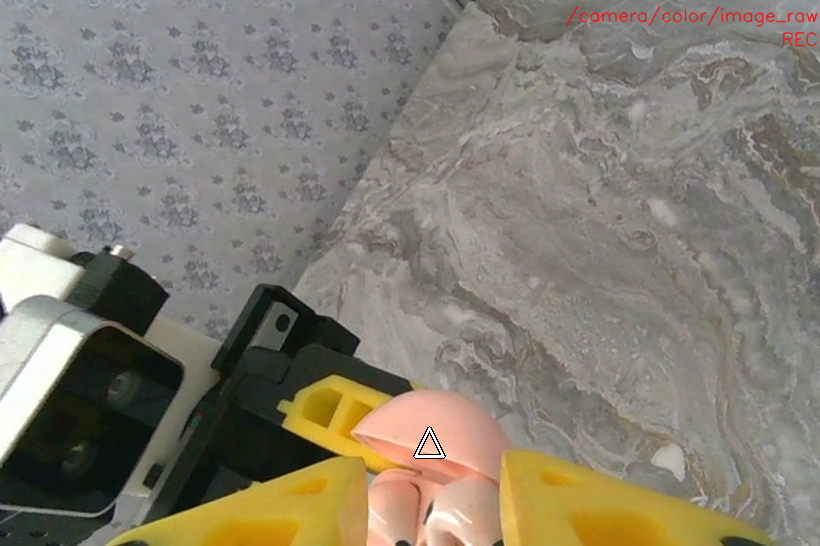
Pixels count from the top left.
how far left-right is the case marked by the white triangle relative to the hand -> 1 millimetre left.
